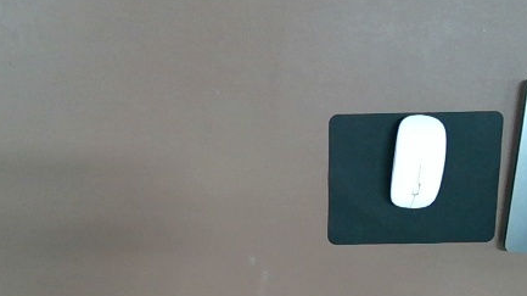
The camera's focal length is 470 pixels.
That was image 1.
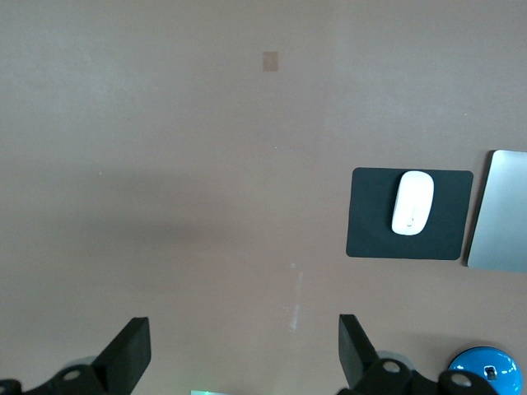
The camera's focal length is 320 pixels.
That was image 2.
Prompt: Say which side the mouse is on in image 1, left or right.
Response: Right

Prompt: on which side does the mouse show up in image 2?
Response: Right

